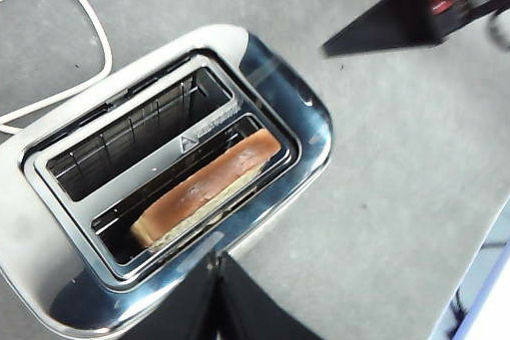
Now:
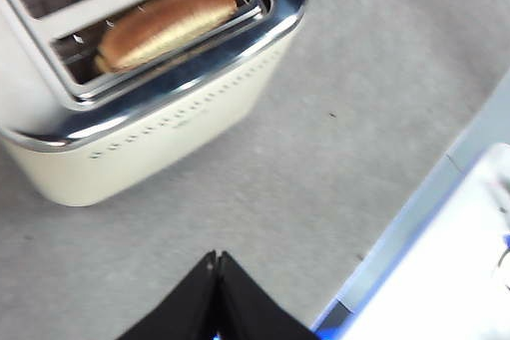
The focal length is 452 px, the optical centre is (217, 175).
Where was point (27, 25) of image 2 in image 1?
[67, 209]
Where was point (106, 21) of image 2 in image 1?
[142, 189]
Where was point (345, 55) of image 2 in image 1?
[369, 142]
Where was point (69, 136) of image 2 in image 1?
[116, 320]
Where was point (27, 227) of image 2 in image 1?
out of view
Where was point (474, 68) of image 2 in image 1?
[502, 138]
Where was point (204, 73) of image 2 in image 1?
[240, 232]
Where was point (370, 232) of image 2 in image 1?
[420, 330]
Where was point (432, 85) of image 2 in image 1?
[461, 162]
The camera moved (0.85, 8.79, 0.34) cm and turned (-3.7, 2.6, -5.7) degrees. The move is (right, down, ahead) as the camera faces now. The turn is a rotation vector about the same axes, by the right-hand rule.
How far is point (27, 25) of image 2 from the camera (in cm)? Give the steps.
Match in image 1: (67, 209)
Lens distortion: small
Corrected for the turn = (67, 209) rotated by (3.7, -2.6, 5.7) degrees = (43, 164)
Shift in y = 164 - 25 = 139 px
Pixels from centre = 164 - 175 = -11 px
Depth = (focal length · move down - pixels from centre · move ahead) / shift = (452 · 8.79 - (-11) · 0.34) / 139 = (3973.08 - (-3.74)) / 139 = 3976.82 / 139 = 28.6 cm
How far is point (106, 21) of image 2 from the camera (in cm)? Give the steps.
Match in image 1: (142, 189)
Lens distortion: small
Corrected for the turn = (142, 189) rotated by (3.7, -2.6, 5.7) degrees = (121, 151)
Shift in y = 151 - 21 = 130 px
Pixels from centre = 151 - 175 = -24 px
Depth = (focal length · move down - pixels from centre · move ahead) / shift = (452 · 8.79 - (-24) · 0.34) / 130 = (3973.08 - (-8.16)) / 130 = 3981.24 / 130 = 30.6 cm
